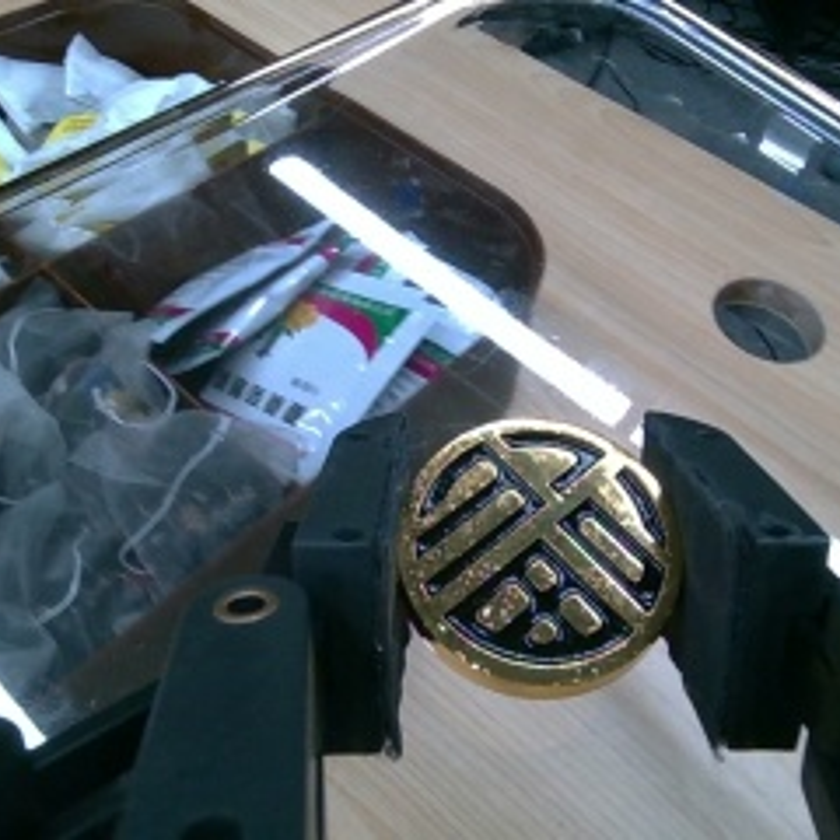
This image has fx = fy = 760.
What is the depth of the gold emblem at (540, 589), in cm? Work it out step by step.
Actual span ≈ 3.1 cm
Endpoints: (540, 421), (540, 694)
Apparent span = 694 - 421 = 273 px
Distance from the camera = focal length × actual span / apparent span = 760 × 3.1 / 273 = 8.6 cm
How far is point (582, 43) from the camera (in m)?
1.671
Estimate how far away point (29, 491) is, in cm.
19.6
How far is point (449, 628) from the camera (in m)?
0.080
